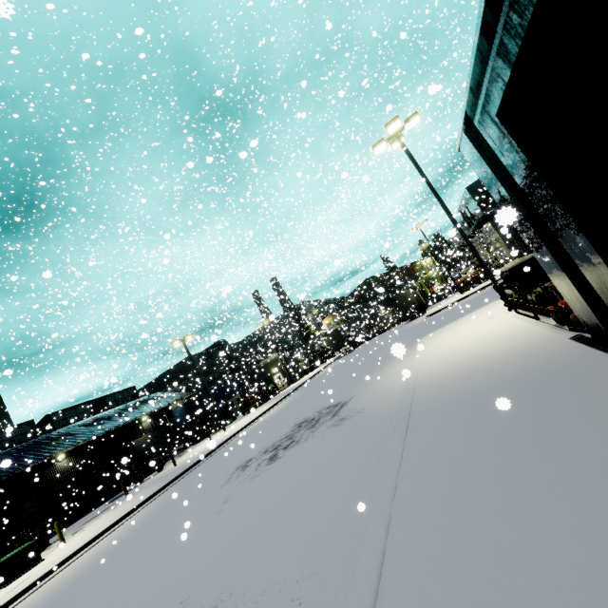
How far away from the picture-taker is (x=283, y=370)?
44125mm

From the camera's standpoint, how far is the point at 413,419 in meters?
7.06

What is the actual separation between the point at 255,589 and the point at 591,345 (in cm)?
740

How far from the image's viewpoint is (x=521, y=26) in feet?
11.1

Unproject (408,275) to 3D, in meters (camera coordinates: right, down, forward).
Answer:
(19.27, -5.37, 56.31)

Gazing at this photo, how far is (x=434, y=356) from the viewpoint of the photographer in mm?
12203

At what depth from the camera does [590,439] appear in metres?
3.59

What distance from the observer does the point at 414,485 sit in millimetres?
4539

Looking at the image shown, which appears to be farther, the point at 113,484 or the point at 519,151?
the point at 113,484

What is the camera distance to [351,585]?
3340 mm

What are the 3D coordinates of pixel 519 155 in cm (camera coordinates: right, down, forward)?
(360, -249, 509)

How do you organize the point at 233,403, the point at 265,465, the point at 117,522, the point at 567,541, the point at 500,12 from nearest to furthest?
the point at 567,541 < the point at 500,12 < the point at 265,465 < the point at 117,522 < the point at 233,403

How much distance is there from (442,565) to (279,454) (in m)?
9.32

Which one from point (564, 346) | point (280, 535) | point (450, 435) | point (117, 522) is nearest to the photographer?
point (450, 435)

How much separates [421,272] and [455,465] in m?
54.9

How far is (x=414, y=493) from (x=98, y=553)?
13.9 meters

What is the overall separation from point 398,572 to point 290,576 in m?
2.14

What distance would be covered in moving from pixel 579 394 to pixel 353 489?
4.16 m

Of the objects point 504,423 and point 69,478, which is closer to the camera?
point 504,423

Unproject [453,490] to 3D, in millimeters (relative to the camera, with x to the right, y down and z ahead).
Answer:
(1965, 2451, 3992)

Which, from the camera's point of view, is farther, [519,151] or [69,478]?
[69,478]

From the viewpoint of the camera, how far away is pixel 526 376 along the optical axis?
6090mm

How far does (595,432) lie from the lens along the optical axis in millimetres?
3639
